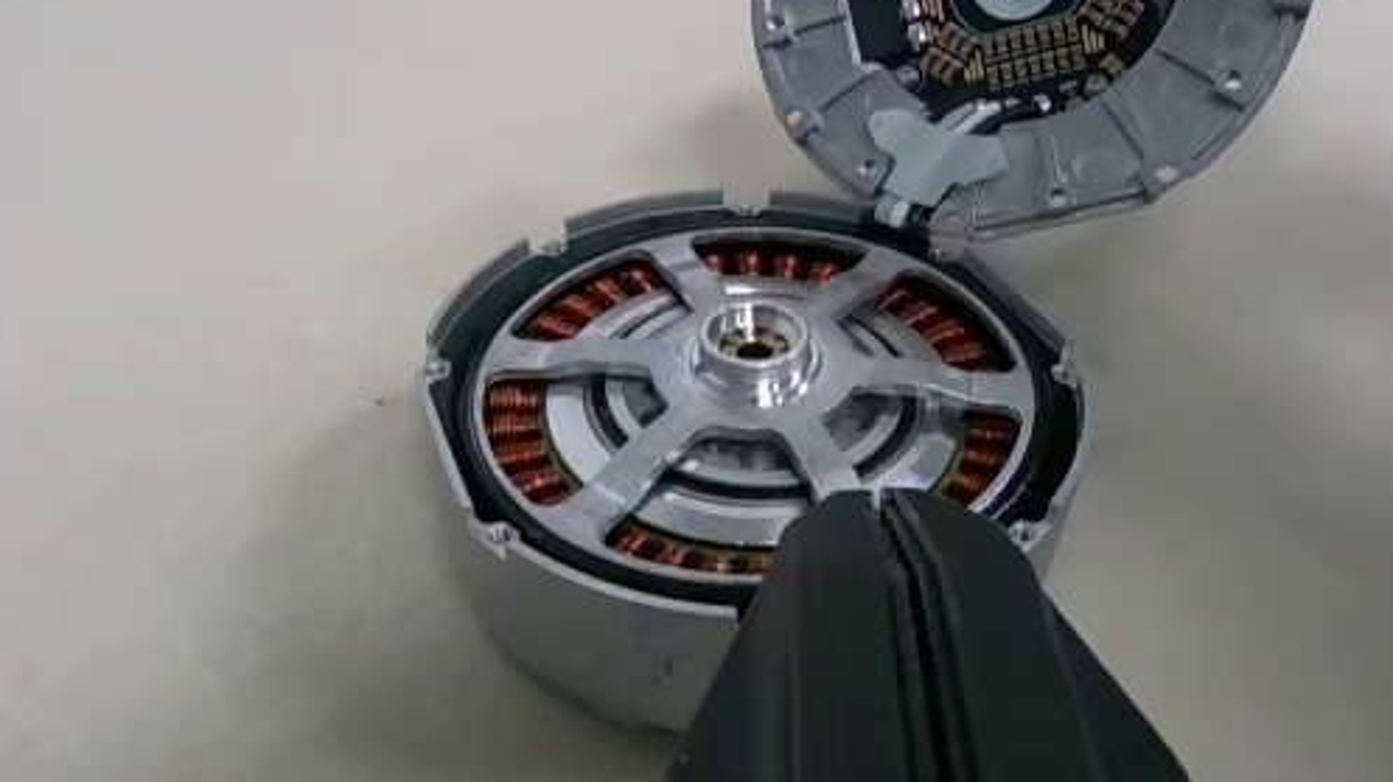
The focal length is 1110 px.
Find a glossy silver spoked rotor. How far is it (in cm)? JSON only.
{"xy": [744, 388], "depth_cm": 14.9}
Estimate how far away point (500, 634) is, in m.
0.147
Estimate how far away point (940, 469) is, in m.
0.148
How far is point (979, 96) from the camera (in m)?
0.163
